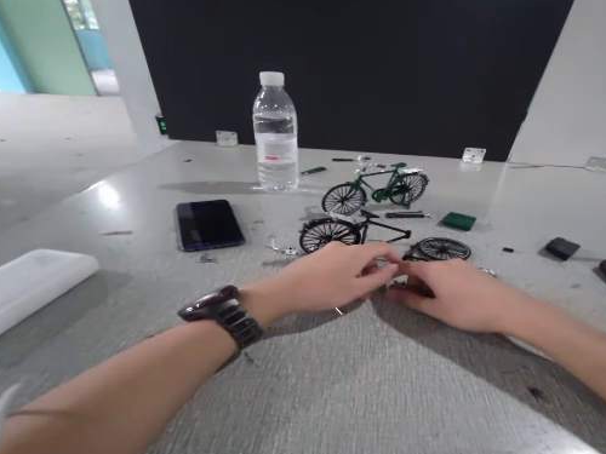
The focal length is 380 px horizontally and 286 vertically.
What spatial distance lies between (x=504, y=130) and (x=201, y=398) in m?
0.86

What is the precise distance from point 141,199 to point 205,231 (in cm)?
17.9

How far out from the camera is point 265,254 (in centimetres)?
46.2

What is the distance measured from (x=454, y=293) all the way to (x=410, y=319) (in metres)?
0.06

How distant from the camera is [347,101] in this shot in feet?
2.83

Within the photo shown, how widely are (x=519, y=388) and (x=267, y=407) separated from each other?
0.632 ft

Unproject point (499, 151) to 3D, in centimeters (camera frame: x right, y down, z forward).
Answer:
(44.4, -22.6, 82.0)

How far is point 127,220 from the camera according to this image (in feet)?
1.85

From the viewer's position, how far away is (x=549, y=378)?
0.877ft

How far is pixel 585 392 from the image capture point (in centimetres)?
25.2

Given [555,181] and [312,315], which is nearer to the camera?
[312,315]

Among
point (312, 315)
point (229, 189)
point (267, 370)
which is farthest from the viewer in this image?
point (229, 189)

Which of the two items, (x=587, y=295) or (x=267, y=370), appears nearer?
(x=267, y=370)

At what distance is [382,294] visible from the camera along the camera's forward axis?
0.37 meters

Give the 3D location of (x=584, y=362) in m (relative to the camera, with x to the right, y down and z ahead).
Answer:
(0.199, 0.127, 0.232)

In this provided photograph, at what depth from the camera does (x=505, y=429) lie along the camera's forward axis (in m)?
0.23

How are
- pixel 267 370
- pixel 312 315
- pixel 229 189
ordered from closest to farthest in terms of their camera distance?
pixel 267 370 < pixel 312 315 < pixel 229 189

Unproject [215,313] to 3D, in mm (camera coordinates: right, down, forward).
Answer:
(-63, 85, 282)

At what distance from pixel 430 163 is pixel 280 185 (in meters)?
0.39

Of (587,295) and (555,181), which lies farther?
(555,181)

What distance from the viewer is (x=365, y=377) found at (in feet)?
0.91

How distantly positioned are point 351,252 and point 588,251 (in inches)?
13.88

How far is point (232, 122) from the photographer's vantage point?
0.93m
